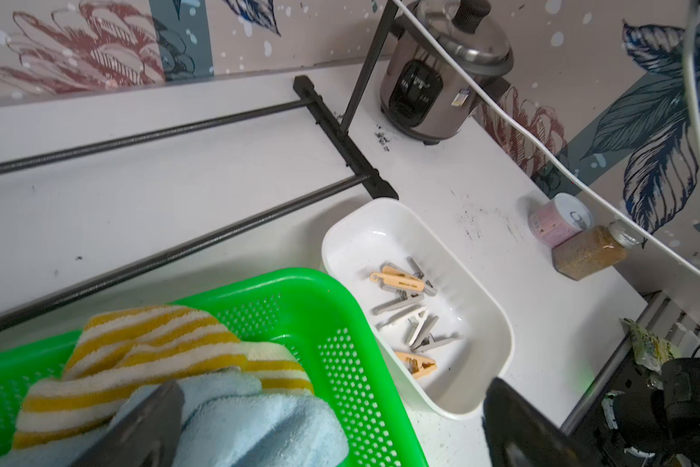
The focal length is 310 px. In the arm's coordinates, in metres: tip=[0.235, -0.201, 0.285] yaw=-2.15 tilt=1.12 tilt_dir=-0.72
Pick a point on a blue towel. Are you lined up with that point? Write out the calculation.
Blue towel: at (251, 434)
Where the gripper would land, going straight down: (274, 428)
Offset right in the picture: about -0.016 m
Offset up in the picture: about -0.005 m
Picture right, in the arm's axes = (cos(yaw), sin(yaw)) = (cos(-2.15), sin(-2.15)) = (-0.547, -0.837)
Picture up, in the arm's axes = (-sin(yaw), cos(yaw)) = (0.837, -0.547)
Move = offset right * picture right + offset up * picture up = -0.016 * (-0.547, -0.837) + (-0.005) * (0.837, -0.547) = (0.005, 0.016) m
Goal = tip + move = (0.235, -0.201) + (0.005, 0.016) = (0.240, -0.185) m
Distance to move = sqrt(0.005^2 + 0.016^2) = 0.017 m
Lined up (within 0.02 m)? 0.017 < 0.02, so yes
